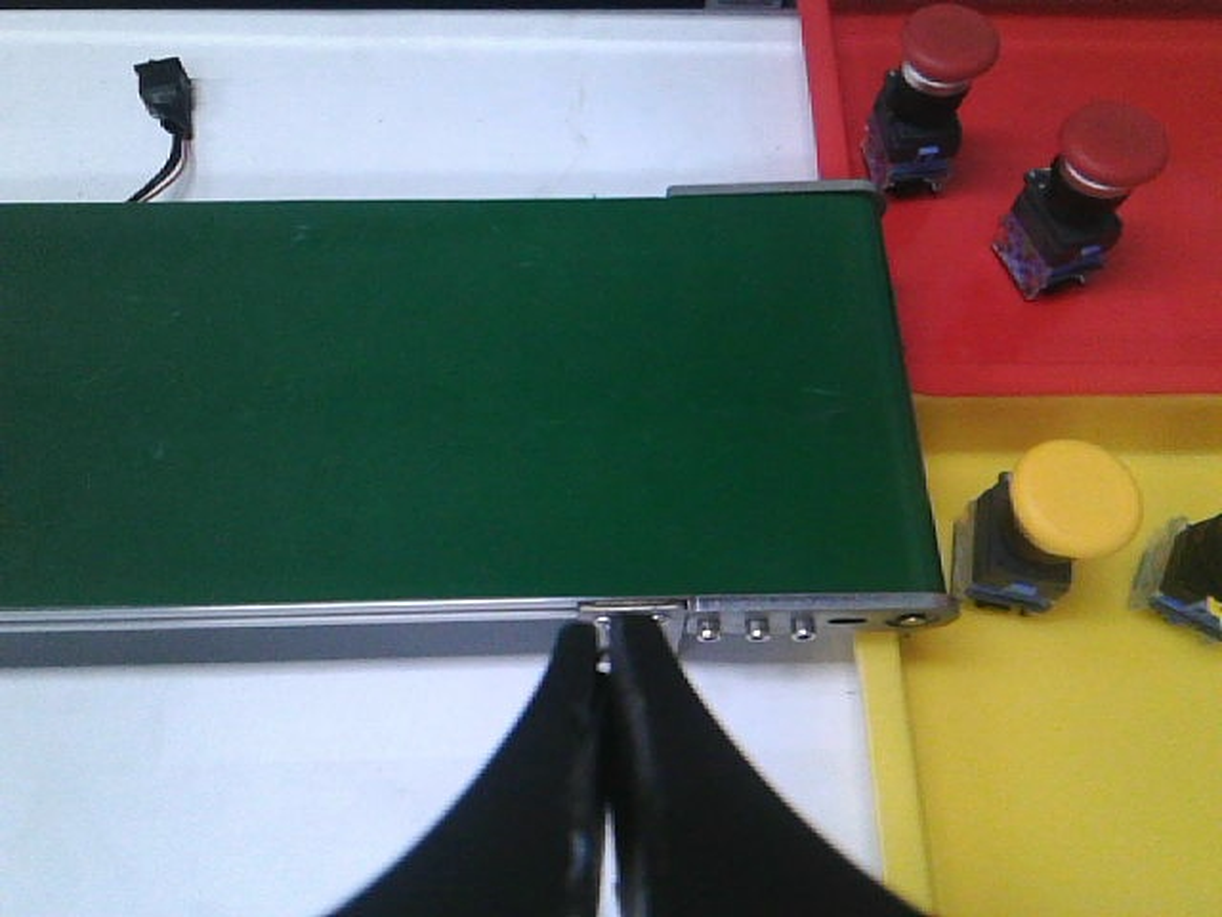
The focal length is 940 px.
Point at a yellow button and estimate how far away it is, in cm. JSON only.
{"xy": [1075, 497], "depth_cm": 28.3}
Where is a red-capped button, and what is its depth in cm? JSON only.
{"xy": [951, 42], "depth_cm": 36.4}
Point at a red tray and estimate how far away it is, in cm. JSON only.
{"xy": [1135, 333], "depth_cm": 39.6}
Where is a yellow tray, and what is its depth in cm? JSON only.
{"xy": [1045, 749], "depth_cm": 32.3}
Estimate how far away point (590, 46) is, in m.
0.469
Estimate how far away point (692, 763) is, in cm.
8.0
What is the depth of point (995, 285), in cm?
40.8
